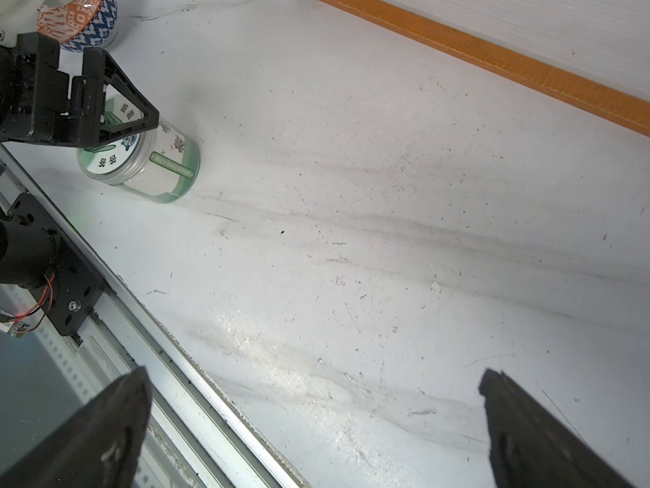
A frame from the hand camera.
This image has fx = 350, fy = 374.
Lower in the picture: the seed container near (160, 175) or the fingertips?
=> the fingertips
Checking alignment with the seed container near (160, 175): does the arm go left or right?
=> left
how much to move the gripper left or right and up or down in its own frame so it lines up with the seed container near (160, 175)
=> 16 cm to the left; 5 cm down
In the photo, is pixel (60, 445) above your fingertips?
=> no
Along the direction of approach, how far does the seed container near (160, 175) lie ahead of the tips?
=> 26 cm
